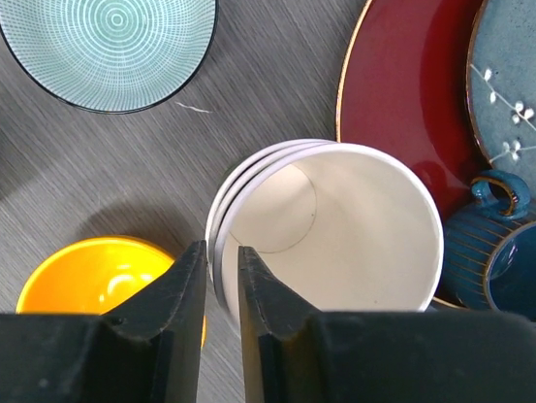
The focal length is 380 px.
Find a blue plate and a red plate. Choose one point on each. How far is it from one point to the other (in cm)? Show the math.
Blue plate: at (110, 42), depth ≈ 23.6 cm
Red plate: at (401, 92), depth ≈ 27.0 cm
Offset in the image plane ≈ 19.9 cm
Depth offset = 27.0 - 23.6 = 3.4 cm
Straight-line distance = sqrt(offset in the image plane^2 + depth offset^2) = sqrt(19.9^2 + 3.4^2) = 20.2 cm
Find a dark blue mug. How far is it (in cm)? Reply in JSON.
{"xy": [489, 255], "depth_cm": 23.6}
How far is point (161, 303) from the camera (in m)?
0.084
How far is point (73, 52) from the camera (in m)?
0.227
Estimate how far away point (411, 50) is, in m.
0.264
